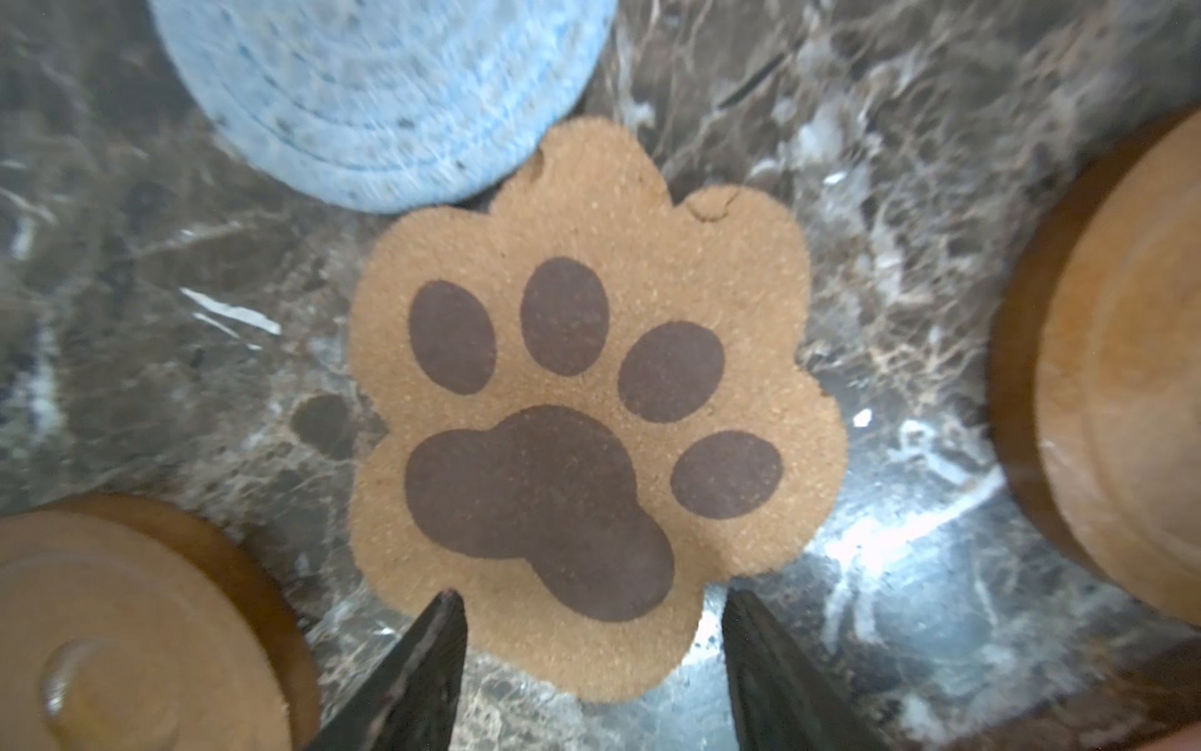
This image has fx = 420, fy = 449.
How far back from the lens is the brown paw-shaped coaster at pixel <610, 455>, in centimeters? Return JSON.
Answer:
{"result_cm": 9.9}
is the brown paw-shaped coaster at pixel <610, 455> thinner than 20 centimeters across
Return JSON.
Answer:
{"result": true}
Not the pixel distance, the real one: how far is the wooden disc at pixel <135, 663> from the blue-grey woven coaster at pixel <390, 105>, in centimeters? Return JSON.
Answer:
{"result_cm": 14.8}
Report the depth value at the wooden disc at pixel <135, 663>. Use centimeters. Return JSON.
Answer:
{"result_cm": 11.1}
